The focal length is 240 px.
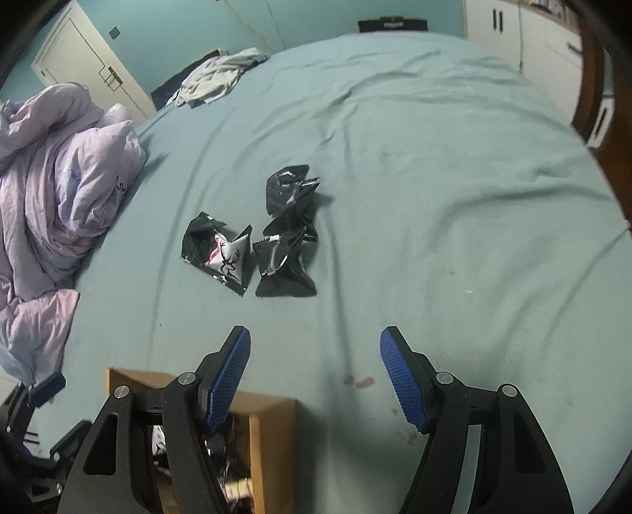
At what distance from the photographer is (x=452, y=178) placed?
221mm

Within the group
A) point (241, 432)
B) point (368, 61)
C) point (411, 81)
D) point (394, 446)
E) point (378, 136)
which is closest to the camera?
point (394, 446)

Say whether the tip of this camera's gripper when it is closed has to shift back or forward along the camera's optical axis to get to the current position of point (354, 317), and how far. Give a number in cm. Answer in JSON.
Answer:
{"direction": "forward", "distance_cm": 7.2}

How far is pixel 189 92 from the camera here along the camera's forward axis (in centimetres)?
56.6

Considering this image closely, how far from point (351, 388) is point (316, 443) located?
0.060 metres

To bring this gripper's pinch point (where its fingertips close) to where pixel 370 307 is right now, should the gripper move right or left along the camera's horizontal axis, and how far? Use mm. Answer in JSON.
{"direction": "right", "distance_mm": 45}

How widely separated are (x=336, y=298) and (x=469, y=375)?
0.134m

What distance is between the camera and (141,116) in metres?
1.436

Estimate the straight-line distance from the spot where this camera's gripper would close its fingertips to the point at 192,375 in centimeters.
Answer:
7.2

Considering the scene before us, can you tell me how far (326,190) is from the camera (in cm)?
25.9

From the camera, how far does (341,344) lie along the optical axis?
195 millimetres

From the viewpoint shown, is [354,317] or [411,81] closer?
[354,317]

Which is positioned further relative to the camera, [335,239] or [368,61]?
[368,61]

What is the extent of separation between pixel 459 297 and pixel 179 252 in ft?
1.073

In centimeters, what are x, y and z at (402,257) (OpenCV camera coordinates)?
(7.8, -0.9, 20.8)

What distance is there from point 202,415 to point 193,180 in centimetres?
38.2

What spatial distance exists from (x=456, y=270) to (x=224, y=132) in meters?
0.440

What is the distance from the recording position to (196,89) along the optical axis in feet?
1.657

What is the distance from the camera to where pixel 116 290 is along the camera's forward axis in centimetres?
31.0

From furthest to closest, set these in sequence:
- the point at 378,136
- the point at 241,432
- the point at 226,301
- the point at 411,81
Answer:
the point at 411,81 → the point at 378,136 → the point at 226,301 → the point at 241,432

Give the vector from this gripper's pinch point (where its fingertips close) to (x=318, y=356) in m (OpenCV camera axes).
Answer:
(0.001, 0.038, 0.068)

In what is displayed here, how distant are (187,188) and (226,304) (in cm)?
22.9

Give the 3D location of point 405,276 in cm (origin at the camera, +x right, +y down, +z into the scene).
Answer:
(7.8, 0.7, 20.1)

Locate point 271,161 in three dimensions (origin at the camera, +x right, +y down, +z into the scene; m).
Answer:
(-0.059, -0.144, 0.306)

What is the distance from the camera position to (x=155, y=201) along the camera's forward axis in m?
0.364

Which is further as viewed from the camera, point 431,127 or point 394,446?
point 431,127

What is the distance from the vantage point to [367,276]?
211mm
